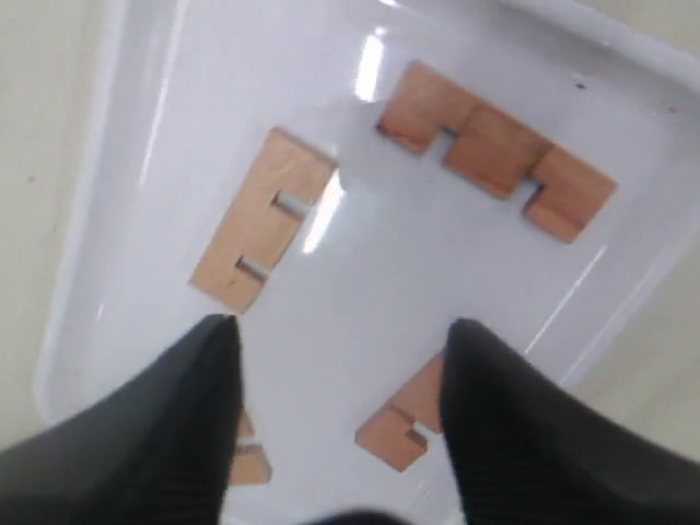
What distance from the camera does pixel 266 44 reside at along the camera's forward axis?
0.564ft

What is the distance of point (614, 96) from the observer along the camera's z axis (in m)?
0.161

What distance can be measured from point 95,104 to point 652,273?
0.196 meters

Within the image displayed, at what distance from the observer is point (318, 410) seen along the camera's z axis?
230 millimetres

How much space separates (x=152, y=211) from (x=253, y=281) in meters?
0.046

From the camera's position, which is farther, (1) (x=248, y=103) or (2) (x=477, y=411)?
(1) (x=248, y=103)

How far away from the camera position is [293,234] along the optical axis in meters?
0.196

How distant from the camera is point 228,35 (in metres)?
0.173

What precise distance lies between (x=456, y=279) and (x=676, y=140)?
0.080 m

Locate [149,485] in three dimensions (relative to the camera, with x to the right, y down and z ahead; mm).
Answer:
(-24, 30, 66)

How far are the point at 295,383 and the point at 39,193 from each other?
127mm

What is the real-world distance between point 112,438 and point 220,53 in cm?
13.8

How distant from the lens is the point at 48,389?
244mm

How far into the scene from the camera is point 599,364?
19.8 cm

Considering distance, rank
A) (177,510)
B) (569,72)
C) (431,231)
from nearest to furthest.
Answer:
(177,510)
(569,72)
(431,231)

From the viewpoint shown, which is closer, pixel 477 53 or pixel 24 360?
pixel 477 53

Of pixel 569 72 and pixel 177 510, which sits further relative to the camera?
pixel 569 72

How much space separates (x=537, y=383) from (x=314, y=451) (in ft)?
0.571

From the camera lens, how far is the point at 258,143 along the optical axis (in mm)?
186

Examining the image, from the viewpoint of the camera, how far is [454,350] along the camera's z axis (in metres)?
0.107

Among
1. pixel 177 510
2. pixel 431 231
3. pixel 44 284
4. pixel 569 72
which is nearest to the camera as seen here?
pixel 177 510

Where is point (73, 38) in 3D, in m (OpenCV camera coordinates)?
(-0.093, -0.067, 0.184)

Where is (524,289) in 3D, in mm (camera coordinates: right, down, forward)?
(62, 18, 190)
